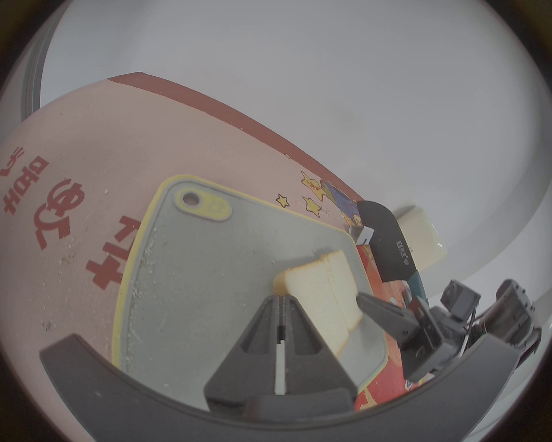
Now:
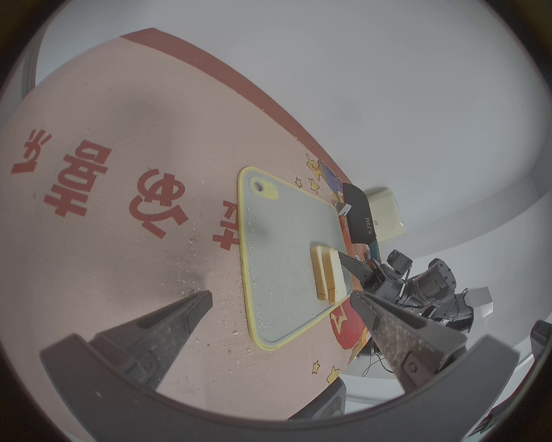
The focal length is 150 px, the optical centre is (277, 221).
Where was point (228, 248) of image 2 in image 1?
[103, 285]
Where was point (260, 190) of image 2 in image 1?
[194, 204]
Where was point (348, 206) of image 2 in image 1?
[370, 230]
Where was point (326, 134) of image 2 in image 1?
[329, 153]
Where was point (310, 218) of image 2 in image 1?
[300, 250]
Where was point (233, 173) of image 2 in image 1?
[157, 183]
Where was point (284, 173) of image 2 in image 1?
[255, 188]
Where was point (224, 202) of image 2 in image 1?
[123, 218]
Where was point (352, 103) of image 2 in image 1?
[348, 109]
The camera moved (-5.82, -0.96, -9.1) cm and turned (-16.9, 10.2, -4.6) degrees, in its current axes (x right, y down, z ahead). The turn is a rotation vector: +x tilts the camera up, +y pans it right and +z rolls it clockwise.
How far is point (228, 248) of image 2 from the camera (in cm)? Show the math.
In image 1: (103, 285)
Lens distortion: too large to triangulate
Depth by eye ≈ 12.6 cm
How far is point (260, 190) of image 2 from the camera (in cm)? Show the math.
In image 1: (194, 204)
Lens distortion: too large to triangulate
Depth by eye ≈ 17.5 cm
